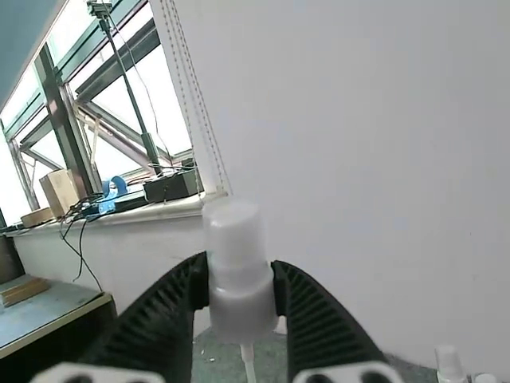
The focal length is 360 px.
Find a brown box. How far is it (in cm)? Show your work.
Position in the image: (60, 192)
Opposite edges: (46, 198), (75, 187)
Span in pixels = sqrt((75 - 46)^2 + (198 - 187)^2) = 31 px
Real span: about 12.7 cm
Depth = focal length * real span / span in pixels = 360 * 12.7 / 31 = 147.5 cm
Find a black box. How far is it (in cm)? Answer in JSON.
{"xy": [171, 187], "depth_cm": 89.1}
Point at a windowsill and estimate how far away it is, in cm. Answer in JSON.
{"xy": [160, 209], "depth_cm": 85.6}
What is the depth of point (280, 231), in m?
0.63
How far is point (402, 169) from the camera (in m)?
0.46
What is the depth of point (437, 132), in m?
0.42
